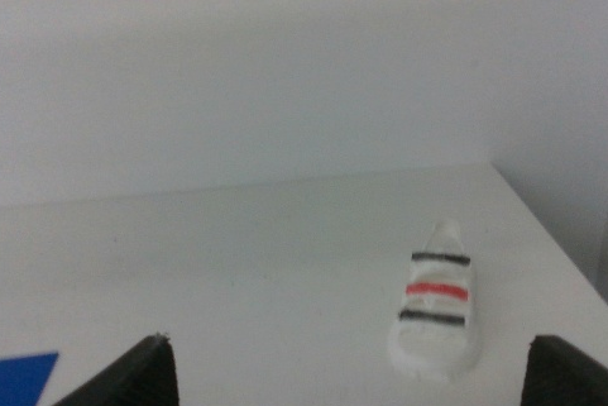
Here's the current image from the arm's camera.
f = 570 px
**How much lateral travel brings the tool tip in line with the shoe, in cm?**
6.8 cm right, roughly.

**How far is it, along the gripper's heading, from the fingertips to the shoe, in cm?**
22.9 cm more.

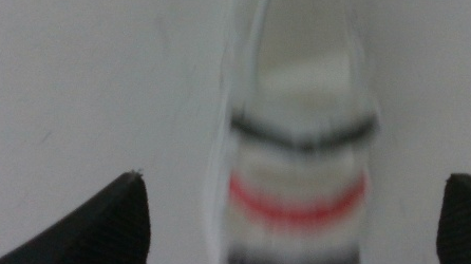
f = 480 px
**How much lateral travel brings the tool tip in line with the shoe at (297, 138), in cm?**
0.4 cm right, roughly.

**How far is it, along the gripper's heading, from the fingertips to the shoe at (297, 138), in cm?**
4.2 cm more.

